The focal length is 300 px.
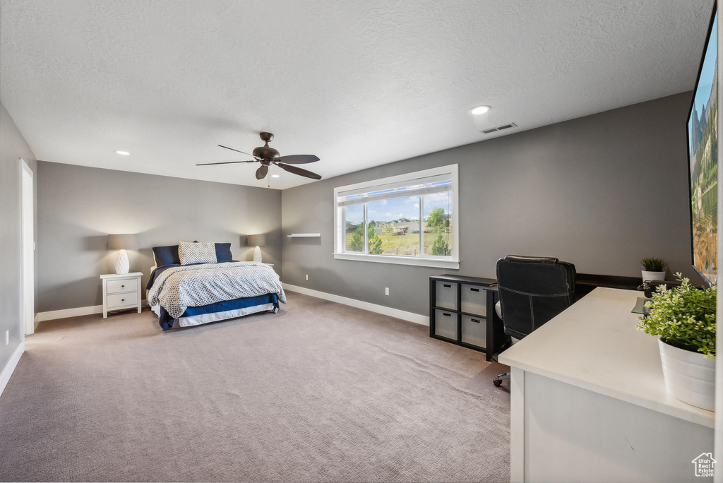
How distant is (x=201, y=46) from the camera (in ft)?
5.92

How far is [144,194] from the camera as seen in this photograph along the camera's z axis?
526cm

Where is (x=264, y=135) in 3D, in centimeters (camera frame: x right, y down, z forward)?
(-103, -112, 320)

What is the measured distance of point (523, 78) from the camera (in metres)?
2.16

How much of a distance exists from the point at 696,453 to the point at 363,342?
9.54 ft

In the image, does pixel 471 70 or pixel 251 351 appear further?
pixel 251 351

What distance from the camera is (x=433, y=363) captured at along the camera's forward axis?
9.39 ft

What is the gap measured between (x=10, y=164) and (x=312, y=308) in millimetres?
3766

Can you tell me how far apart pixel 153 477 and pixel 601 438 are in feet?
6.33

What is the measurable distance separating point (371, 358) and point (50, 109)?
366 centimetres

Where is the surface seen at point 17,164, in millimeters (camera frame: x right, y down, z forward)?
(-3413, -767, 3000)

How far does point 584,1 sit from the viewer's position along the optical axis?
4.84 ft

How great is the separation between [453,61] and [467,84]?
0.34 meters

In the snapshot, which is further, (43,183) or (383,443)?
(43,183)

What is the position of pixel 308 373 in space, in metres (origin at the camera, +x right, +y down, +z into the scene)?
(-0.47, 1.16, 2.65)

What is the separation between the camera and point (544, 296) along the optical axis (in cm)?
207

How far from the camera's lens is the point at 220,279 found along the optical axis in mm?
4234

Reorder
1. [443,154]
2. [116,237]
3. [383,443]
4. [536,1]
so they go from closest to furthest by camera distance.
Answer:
[536,1] < [383,443] < [443,154] < [116,237]

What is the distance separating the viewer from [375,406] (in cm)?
214

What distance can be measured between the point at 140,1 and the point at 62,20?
51 centimetres

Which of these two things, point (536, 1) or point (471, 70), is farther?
point (471, 70)

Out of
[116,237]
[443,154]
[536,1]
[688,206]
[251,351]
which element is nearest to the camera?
[536,1]

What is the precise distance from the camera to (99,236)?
4875 mm
